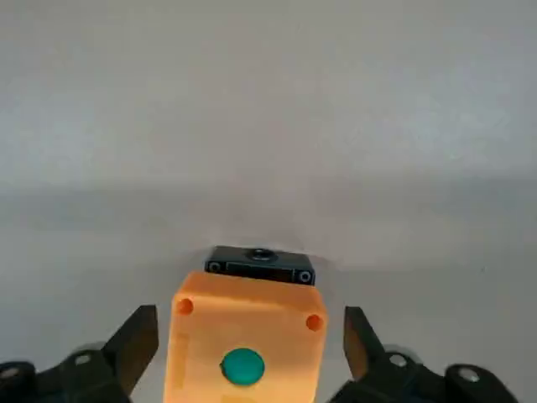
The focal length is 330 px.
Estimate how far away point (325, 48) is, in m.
0.22
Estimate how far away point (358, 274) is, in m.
0.23
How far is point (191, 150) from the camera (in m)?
0.22
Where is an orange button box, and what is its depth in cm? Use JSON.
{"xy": [247, 337], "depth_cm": 15.5}
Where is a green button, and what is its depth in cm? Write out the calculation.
Location: (244, 368)
Endpoints: (221, 366), (264, 366)
Span in pixels = 264 - 221 = 43 px
True span: about 2.1 cm
Distance from the camera = focal length * true span / span in pixels = 330 * 2.1 / 43 = 16.1 cm
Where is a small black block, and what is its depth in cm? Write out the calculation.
Location: (259, 264)
Endpoints: (209, 257), (314, 270)
Span in pixels = sqrt((314 - 209)^2 + (270 - 257)^2) = 106 px
True span: about 6.7 cm
Distance from the camera = focal length * true span / span in pixels = 330 * 6.7 / 106 = 20.9 cm
